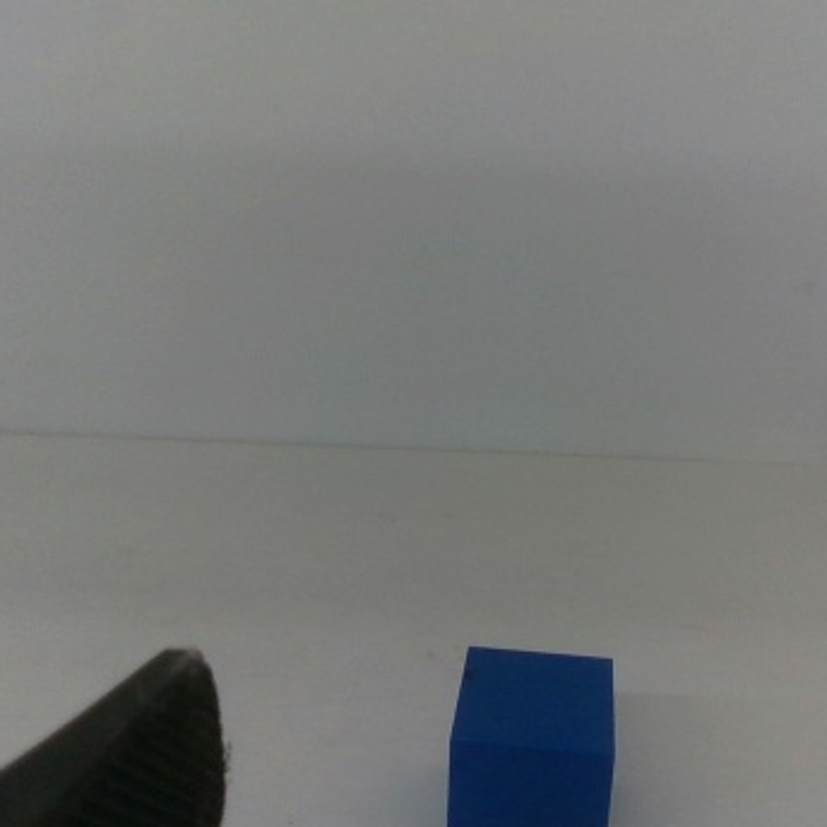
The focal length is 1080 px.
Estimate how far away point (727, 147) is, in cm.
59.5
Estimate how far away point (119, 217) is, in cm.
61.4
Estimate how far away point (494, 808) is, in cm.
33.3
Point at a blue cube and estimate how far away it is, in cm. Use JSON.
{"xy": [534, 746], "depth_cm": 32.3}
